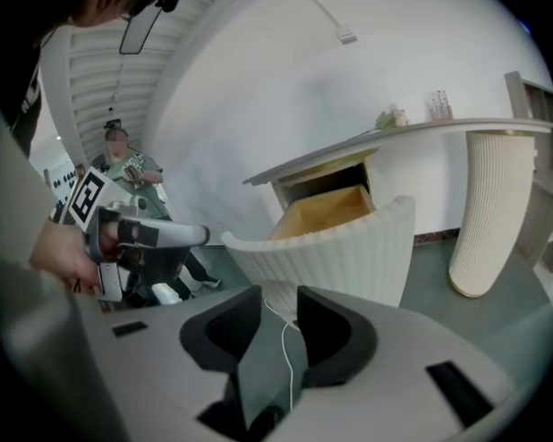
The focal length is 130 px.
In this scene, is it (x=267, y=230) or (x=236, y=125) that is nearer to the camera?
(x=236, y=125)

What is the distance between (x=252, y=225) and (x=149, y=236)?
4.143 feet

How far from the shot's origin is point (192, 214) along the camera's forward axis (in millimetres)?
1910

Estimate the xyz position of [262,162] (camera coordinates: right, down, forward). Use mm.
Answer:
(-104, -442, 964)

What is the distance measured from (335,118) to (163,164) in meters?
2.424

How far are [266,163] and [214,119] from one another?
64.0 centimetres

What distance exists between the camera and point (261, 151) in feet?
3.028

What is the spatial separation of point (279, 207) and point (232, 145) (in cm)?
65.4

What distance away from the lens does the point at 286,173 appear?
11.29 inches

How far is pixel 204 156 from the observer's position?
120.3cm

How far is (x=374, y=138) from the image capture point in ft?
0.616

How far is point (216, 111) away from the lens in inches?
34.88

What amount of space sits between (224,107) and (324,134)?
819 millimetres

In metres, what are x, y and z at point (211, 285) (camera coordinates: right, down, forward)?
(-0.669, 0.673, 1.240)

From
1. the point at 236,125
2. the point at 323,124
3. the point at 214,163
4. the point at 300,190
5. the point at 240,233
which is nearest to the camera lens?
the point at 300,190

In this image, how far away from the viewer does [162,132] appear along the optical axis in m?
1.350

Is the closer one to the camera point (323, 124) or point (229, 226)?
point (323, 124)

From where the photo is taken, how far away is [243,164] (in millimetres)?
1048

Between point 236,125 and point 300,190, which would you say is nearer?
point 300,190

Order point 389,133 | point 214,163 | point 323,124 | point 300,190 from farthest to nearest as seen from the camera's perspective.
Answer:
point 214,163
point 323,124
point 300,190
point 389,133

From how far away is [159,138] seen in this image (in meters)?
1.431

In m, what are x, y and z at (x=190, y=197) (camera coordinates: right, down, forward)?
(-1.226, -0.336, 1.709)

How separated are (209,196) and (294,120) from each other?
1223 millimetres
